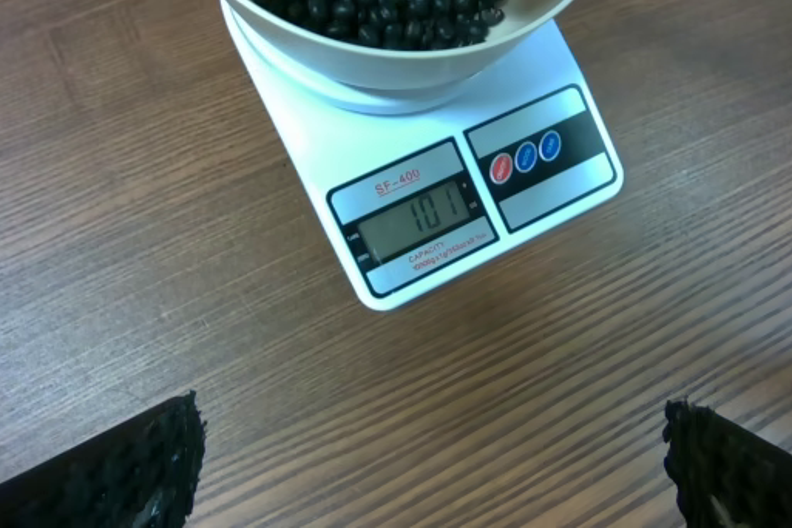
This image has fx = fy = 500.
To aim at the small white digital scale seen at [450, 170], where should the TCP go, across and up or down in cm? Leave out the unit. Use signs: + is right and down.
(+0.2, +0.0)
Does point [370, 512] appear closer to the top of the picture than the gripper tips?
no
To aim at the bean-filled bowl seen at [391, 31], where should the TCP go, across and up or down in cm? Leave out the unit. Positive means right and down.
(-2.2, -6.3)
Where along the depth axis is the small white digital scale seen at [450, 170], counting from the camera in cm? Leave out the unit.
24.3
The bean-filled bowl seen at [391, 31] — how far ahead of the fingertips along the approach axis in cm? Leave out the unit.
15.4
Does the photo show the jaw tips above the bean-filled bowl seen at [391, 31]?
no
